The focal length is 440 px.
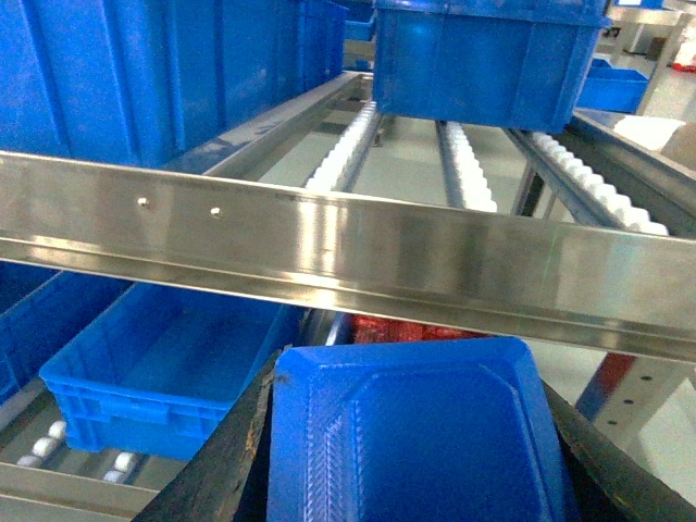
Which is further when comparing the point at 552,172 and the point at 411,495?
the point at 552,172

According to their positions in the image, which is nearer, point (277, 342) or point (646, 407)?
point (646, 407)

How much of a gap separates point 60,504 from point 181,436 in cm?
23.5

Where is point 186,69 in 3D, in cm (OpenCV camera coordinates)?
(-15.1, -17.9, 38.4)

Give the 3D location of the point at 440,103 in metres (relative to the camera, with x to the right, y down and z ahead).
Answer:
(0.138, -0.282, 0.732)

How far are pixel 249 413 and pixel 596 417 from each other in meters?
0.65

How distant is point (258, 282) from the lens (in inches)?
14.21

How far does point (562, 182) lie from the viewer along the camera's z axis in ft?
1.88

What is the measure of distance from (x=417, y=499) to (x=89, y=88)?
1.337 ft

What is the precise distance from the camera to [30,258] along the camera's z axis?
364 mm

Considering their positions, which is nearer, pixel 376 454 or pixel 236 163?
pixel 376 454

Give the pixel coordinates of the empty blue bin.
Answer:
(164, 364)

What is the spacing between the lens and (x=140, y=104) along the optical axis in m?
0.36

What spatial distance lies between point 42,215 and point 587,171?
588mm

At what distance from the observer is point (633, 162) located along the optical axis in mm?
571

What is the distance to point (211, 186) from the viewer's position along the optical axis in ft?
1.05

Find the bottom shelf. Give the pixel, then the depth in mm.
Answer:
(76, 491), 686 mm

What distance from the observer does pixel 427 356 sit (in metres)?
0.07

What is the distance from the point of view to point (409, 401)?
0.217ft
